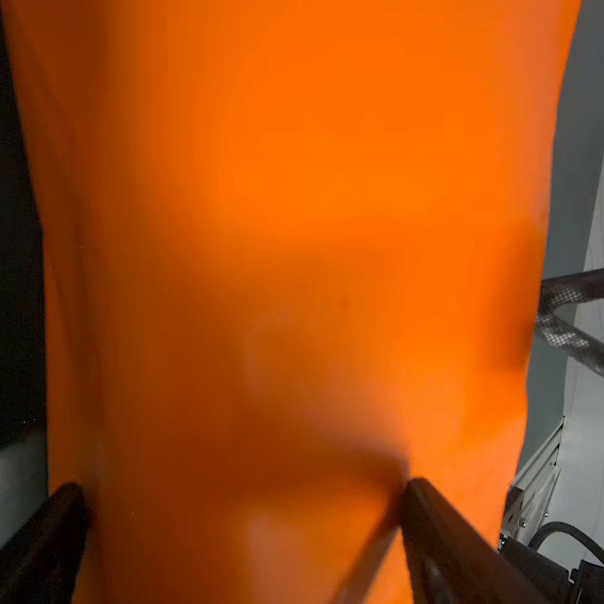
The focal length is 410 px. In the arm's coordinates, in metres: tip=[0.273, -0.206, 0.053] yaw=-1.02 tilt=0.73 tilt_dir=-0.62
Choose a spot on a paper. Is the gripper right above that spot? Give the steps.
Paper: at (296, 172)
Spot straight below the gripper: (237, 511)
Gap right in the image: about -0.005 m (measured parallel to the ground, though from here the point appears right of the landing spot)
Gap up in the image: about 0.070 m
Image right, in the arm's axes = (cos(yaw), sin(yaw)) = (cos(-1.02), sin(-1.02)) = (0.523, -0.852)
Image up, in the arm's axes = (-sin(yaw), cos(yaw)) = (0.852, 0.523)
Move = gap right * image right + gap up * image up = -0.005 * (0.523, -0.852) + 0.070 * (0.852, 0.523) = (0.057, 0.041) m
Goal = tip + move = (0.273, -0.206) + (0.057, 0.041) = (0.330, -0.165) m
Distance to move = sqrt(0.057^2 + 0.041^2) = 0.070 m
Lined up (within 0.02 m)? 0.070 >= 0.02, so no
